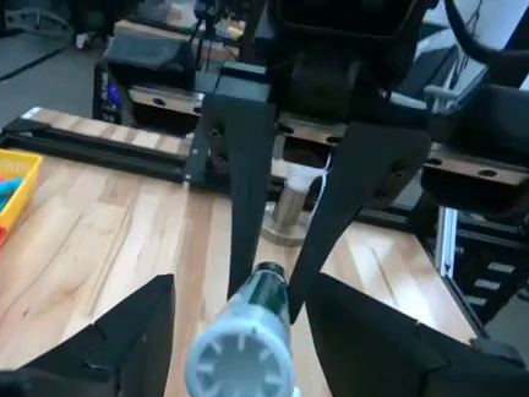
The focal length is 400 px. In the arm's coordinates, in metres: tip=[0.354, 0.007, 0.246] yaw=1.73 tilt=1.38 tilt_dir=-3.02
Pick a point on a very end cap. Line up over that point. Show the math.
Very end cap: pixel (235, 366)
Spot straight below the gripper: below the image
Gap right in the image ≈ -0.007 m
Gap up in the image ≈ -0.037 m, ignoring height (the point only appears above the landing spot because of the viewpoint)
Image right, in the arm's axes = (cos(yaw), sin(yaw)) = (cos(1.73), sin(1.73)) = (-0.159, 0.987)
Image up, in the arm's axes = (-sin(yaw), cos(yaw)) = (-0.987, -0.159)
Move = gap right * image right + gap up * image up = -0.007 * (-0.159, 0.987) + (-0.037) * (-0.987, -0.159) = (0.038, -0.001) m
Target = tip + move = (0.354, 0.007) + (0.038, -0.001) = (0.392, 0.006) m
Distance to move = sqrt(0.038^2 + (-0.001)^2) = 0.038 m
Lined up before moving (within 0.02 m)? 0.038 >= 0.02, so no
